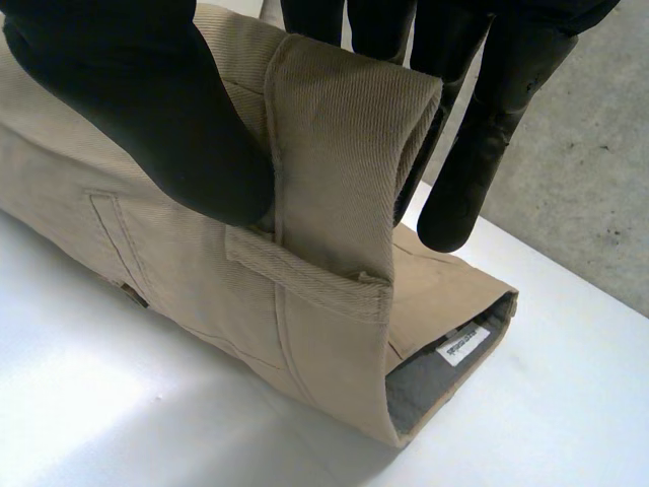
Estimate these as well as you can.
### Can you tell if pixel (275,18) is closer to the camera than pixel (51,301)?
no

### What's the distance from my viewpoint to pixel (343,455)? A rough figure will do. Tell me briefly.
Estimated at 23 cm.

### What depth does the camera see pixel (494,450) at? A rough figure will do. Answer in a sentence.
It's 27 cm away.

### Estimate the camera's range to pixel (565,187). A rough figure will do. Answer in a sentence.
Its depth is about 57 cm.

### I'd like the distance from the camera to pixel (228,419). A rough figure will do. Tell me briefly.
Maybe 23 cm.

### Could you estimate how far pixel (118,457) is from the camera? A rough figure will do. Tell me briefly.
20 cm.

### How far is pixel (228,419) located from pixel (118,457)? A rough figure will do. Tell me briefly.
Best guess: 6 cm.

